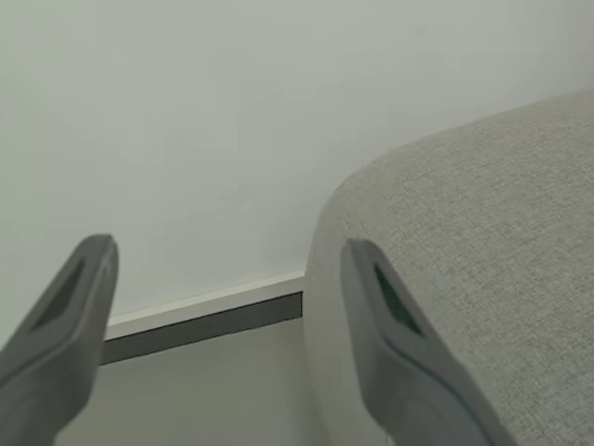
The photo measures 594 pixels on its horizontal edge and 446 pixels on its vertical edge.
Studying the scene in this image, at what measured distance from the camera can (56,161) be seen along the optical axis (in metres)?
0.60

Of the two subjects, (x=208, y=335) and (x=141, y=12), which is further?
(x=208, y=335)

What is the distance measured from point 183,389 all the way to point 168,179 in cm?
26.5

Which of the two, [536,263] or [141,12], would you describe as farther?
[141,12]

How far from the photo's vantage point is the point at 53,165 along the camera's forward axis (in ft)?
1.98

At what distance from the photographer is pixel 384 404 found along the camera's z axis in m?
0.09

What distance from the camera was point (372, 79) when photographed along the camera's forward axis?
62.6cm

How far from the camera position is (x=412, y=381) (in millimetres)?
81

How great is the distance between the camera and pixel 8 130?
57.3 centimetres

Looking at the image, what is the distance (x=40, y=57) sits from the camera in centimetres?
54.4

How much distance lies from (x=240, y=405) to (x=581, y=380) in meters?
0.50

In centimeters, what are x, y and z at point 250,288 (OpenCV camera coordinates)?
(-6.3, 8.4, 73.1)

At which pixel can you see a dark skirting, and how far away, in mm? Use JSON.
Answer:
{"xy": [196, 326], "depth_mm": 744}

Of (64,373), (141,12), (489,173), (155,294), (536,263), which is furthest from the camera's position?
(155,294)

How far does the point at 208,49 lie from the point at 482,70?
0.987 feet

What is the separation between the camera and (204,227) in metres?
0.68

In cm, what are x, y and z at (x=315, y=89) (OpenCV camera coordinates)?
(1.8, -14.5, 61.9)

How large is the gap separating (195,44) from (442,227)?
362 mm
